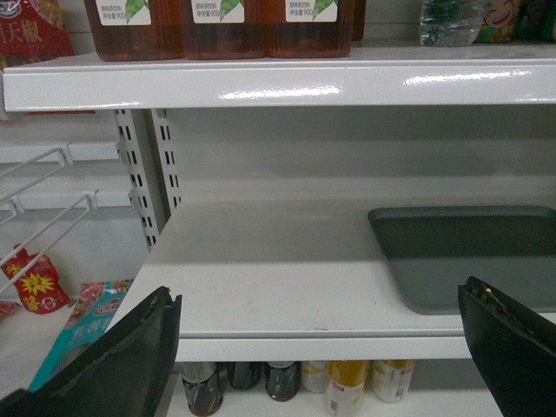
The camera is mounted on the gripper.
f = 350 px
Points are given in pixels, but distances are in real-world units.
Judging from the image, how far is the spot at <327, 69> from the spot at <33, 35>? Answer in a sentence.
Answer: From the spot at <327, 69> to the spot at <33, 35> it is 46cm.
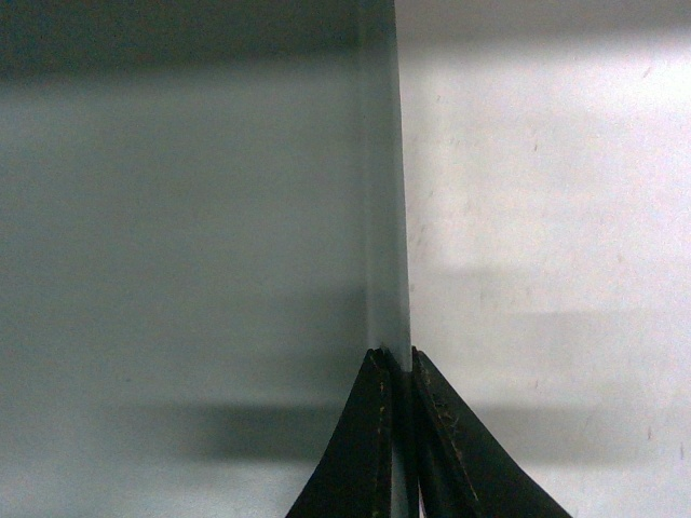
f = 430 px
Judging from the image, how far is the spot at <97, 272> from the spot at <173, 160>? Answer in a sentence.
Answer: From the spot at <97, 272> to the spot at <173, 160> it is 4cm.
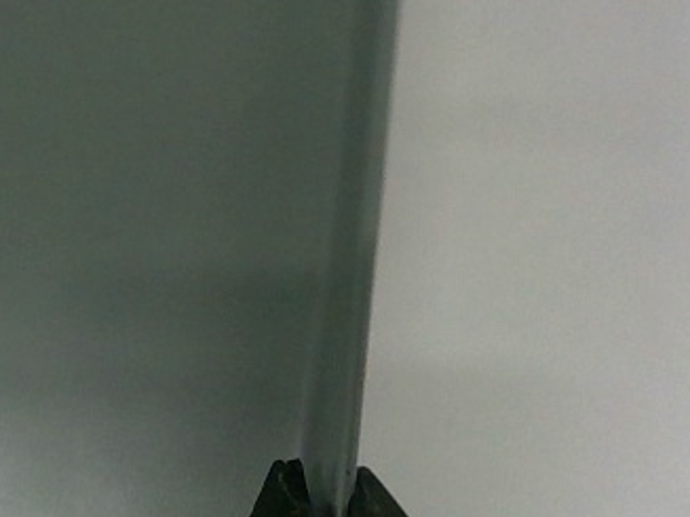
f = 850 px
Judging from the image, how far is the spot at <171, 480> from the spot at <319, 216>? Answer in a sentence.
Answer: From the spot at <171, 480> to the spot at <319, 216> it is 4cm.
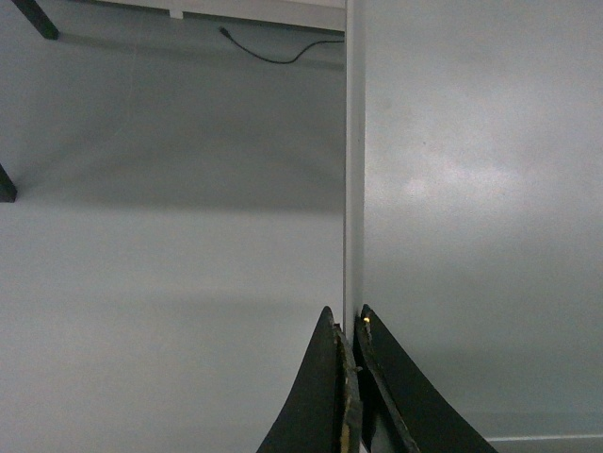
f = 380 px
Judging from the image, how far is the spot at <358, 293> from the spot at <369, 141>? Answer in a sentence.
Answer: From the spot at <358, 293> to the spot at <369, 141> it is 5cm.
